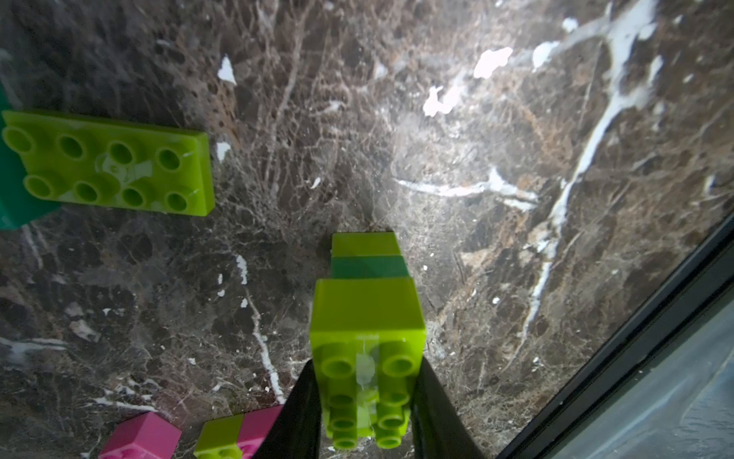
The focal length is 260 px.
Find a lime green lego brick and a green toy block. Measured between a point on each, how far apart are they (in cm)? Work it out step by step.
Lime green lego brick: at (345, 243), depth ~ 11.9 cm
Green toy block: at (98, 161), depth ~ 9.7 cm
Gap across the image ~ 9.6 cm
Depth gap = 11.9 - 9.7 = 2.2 cm
Distance = sqrt(gap across the image**2 + depth gap**2) = sqrt(9.6**2 + 2.2**2) = 9.8 cm
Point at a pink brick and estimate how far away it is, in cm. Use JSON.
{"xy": [143, 438], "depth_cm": 17.5}
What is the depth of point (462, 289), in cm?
15.1
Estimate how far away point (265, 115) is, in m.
0.103
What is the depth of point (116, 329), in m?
0.148
